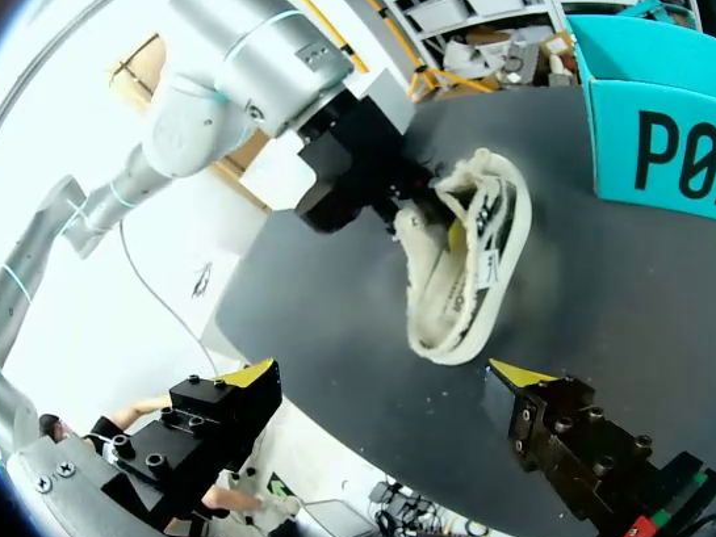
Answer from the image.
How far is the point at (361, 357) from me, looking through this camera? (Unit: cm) Relative to the camera, the point at (361, 357) sits at a depth of 33.6 cm.
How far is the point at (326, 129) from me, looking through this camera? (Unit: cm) Relative to the camera, the point at (326, 129) sits at a depth of 19.8 cm.
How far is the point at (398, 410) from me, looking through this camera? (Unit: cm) Relative to the camera, the point at (398, 410) sits at a depth of 27.1 cm.
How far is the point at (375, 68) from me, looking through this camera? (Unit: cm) Relative to the camera, the point at (375, 68) sits at a depth of 186.3 cm.
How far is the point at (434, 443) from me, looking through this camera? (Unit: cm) Relative to the camera, the point at (434, 443) sits at a depth of 22.8 cm.
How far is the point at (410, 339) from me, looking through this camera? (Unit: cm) Relative to the camera, the point at (410, 339) sits at a depth of 25.5 cm.
